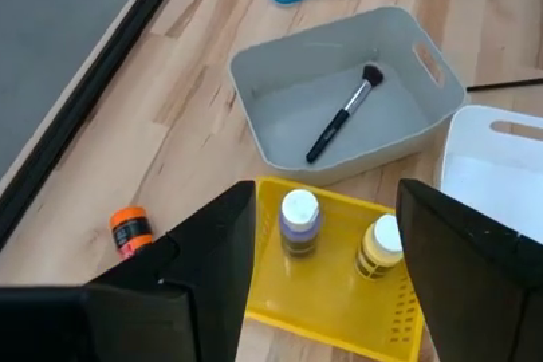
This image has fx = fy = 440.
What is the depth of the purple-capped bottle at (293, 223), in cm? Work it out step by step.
Real size ≈ 3.1 cm
Opposite edges: (279, 223), (321, 223)
Apparent size = 321 - 279 = 42 px
Distance from the camera = focal length × real size / apparent size = 440 × 3.1 / 42 = 32.5 cm
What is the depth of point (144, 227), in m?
0.390
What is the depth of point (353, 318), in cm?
36.9
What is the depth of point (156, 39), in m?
0.541
